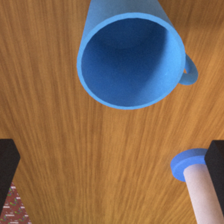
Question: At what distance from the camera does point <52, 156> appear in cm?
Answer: 40.8 centimeters

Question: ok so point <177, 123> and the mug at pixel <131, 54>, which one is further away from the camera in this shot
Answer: point <177, 123>

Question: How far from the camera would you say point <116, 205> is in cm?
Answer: 55.2 centimeters

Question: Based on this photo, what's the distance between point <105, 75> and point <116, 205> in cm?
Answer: 45.0 centimeters

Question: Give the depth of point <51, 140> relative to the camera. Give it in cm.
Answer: 37.6 centimeters

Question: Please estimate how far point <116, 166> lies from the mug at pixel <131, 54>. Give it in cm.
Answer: 26.0 centimeters

